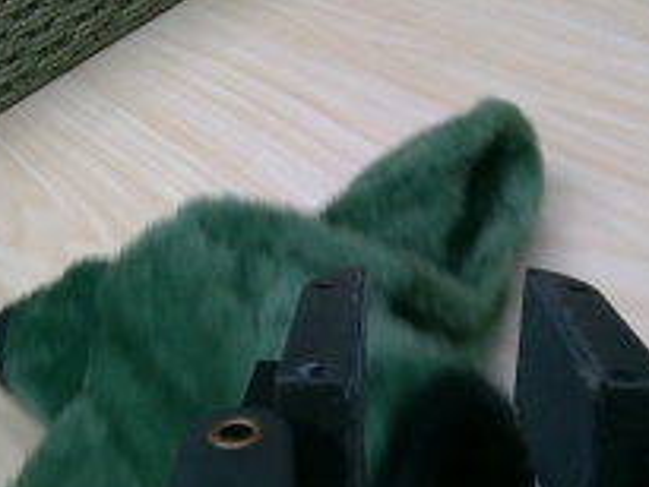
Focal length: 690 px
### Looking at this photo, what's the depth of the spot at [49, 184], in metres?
About 0.324 metres

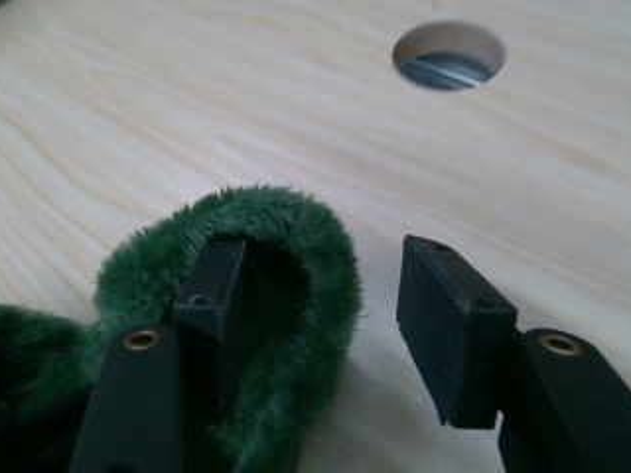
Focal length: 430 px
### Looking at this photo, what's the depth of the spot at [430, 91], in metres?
About 0.187 metres

